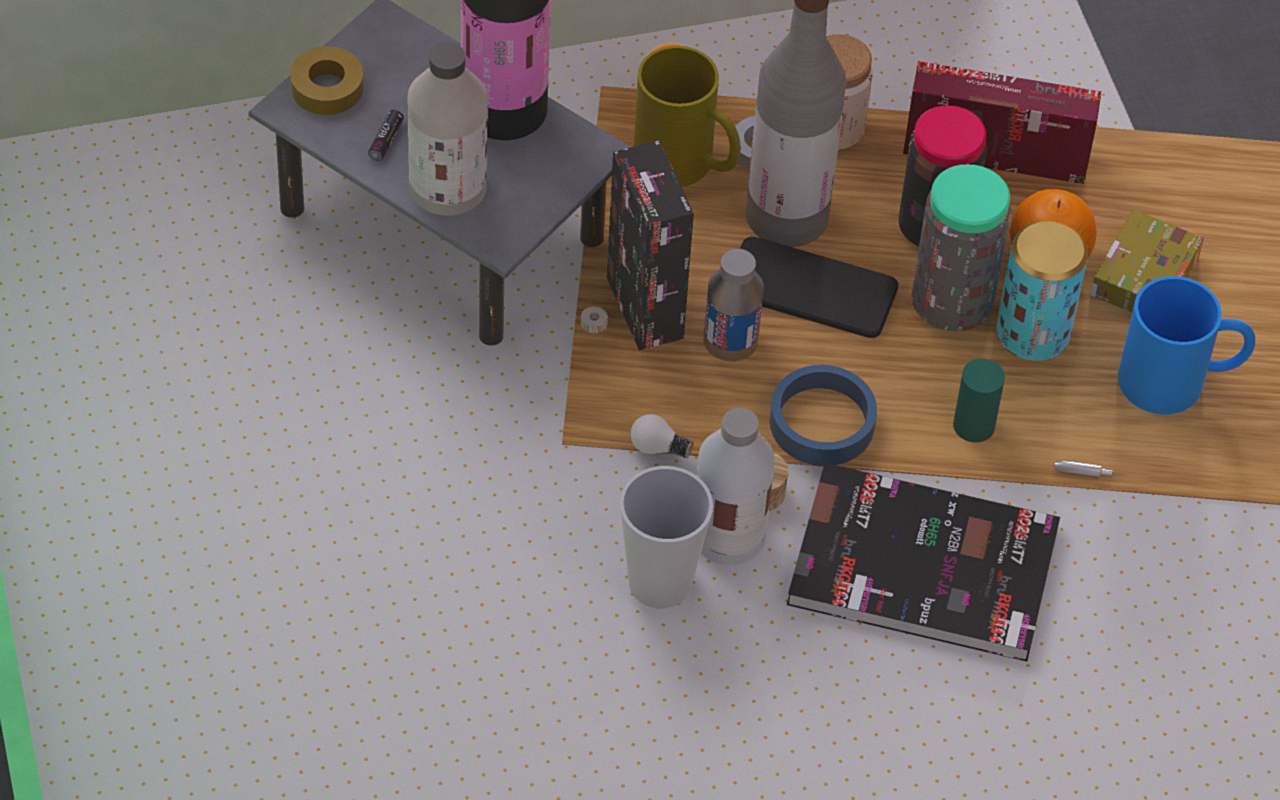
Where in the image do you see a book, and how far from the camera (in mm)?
(924,561), 3035 mm

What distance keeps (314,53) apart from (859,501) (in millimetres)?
624

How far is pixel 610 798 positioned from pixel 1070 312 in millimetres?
612

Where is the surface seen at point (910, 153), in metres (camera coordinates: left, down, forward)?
(-0.239, -0.218, 3.185)

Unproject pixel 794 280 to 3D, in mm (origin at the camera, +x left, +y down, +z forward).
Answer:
(-138, -107, 3221)

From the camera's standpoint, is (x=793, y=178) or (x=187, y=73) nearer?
(x=793, y=178)

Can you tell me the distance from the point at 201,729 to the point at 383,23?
27.00 inches

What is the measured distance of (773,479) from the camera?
3.06 meters

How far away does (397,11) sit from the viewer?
3.23m

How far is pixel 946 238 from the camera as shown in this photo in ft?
10.18

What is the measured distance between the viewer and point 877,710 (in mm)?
2965

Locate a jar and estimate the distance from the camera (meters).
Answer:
(961, 248), 3.104 meters

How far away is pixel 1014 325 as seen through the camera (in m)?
3.16

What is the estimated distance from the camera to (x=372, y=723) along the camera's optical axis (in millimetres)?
2938

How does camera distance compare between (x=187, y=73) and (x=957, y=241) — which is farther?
(x=187, y=73)

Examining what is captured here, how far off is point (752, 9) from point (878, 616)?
86.0cm

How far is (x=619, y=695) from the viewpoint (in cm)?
296.4

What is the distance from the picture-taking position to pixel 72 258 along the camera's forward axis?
3216 millimetres

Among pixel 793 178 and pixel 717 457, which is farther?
pixel 793 178
